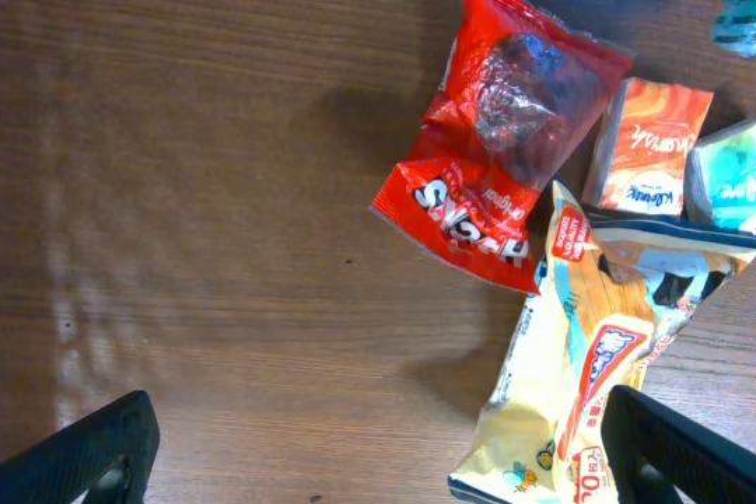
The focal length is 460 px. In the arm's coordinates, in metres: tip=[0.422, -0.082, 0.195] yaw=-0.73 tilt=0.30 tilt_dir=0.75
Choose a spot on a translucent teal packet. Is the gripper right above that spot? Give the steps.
Translucent teal packet: pixel (741, 198)
Where the gripper would land: (373, 256)
Error right in the image ≈ 0.218 m
Error up in the image ≈ 0.042 m
Image right, in the arm's axes = (cos(yaw), sin(yaw)) = (cos(-0.73), sin(-0.73)) = (0.745, -0.667)
Image up, in the arm's axes = (-sin(yaw), cos(yaw)) = (0.667, 0.745)
Move = error right × image right + error up × image up = 0.218 × (0.745, -0.667) + 0.042 × (0.667, 0.745) = (0.190, -0.114) m
Goal = tip + move = (0.422, -0.082) + (0.190, -0.114) = (0.612, -0.196) m
Distance to move = √(0.190² + (-0.114)²) = 0.222 m
Lined up (within 0.02 m)? 0.222 ≥ 0.02, so no
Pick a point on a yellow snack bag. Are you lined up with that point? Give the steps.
Yellow snack bag: pixel (632, 268)
Where the gripper would land: (373, 256)
Error right in the image ≈ 0.138 m
Error up in the image ≈ 0.005 m (measured in the arm's xy plane; from this camera angle, the point appears below the landing spot)
Image right, in the arm's axes = (cos(yaw), sin(yaw)) = (cos(-0.73), sin(-0.73)) = (0.745, -0.667)
Image up, in the arm's axes = (-sin(yaw), cos(yaw)) = (0.667, 0.745)
Move = error right × image right + error up × image up = 0.138 × (0.745, -0.667) + 0.005 × (0.667, 0.745) = (0.106, -0.088) m
Goal = tip + move = (0.422, -0.082) + (0.106, -0.088) = (0.528, -0.170) m
Distance to move = √(0.106² + (-0.088)²) = 0.138 m
Lined up (within 0.02 m)? 0.138 ≥ 0.02, so no
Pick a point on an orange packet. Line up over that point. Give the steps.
Orange packet: pixel (657, 111)
Where the gripper would land: (373, 256)
Error right in the image ≈ 0.158 m
Error up in the image ≈ 0.090 m
Image right, in the arm's axes = (cos(yaw), sin(yaw)) = (cos(-0.73), sin(-0.73)) = (0.745, -0.667)
Image up, in the arm's axes = (-sin(yaw), cos(yaw)) = (0.667, 0.745)
Move = error right × image right + error up × image up = 0.158 × (0.745, -0.667) + 0.090 × (0.667, 0.745) = (0.178, -0.038) m
Goal = tip + move = (0.422, -0.082) + (0.178, -0.038) = (0.600, -0.120) m
Distance to move = √(0.178² + (-0.038)²) = 0.182 m
Lined up already (within 0.02 m)? 0.182 ≥ 0.02, so no
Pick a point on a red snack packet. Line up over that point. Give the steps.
Red snack packet: pixel (532, 77)
Where the gripper would land: (373, 256)
Error right in the image ≈ 0.084 m
Error up in the image ≈ 0.104 m
Image right, in the arm's axes = (cos(yaw), sin(yaw)) = (cos(-0.73), sin(-0.73)) = (0.745, -0.667)
Image up, in the arm's axes = (-sin(yaw), cos(yaw)) = (0.667, 0.745)
Move = error right × image right + error up × image up = 0.084 × (0.745, -0.667) + 0.104 × (0.667, 0.745) = (0.132, 0.021) m
Goal = tip + move = (0.422, -0.082) + (0.132, 0.021) = (0.554, -0.061) m
Distance to move = √(0.132² + 0.021²) = 0.134 m
Lined up already (within 0.02 m)? 0.134 ≥ 0.02, so no
